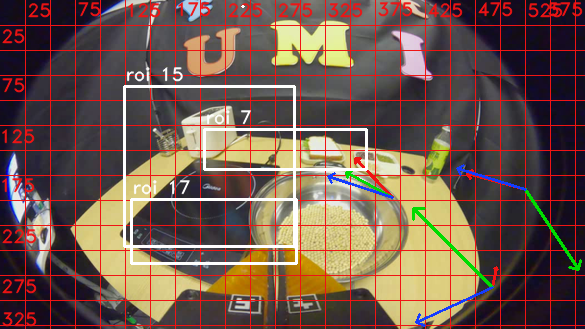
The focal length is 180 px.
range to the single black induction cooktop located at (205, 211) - 29 centimetres
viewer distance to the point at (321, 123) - 80 centimetres
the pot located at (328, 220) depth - 33 centimetres
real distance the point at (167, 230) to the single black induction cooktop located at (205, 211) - 8 centimetres
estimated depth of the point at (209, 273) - 18 centimetres
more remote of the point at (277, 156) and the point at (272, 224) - the point at (277, 156)
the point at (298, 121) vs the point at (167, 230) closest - the point at (167, 230)
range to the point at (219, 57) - 66 centimetres
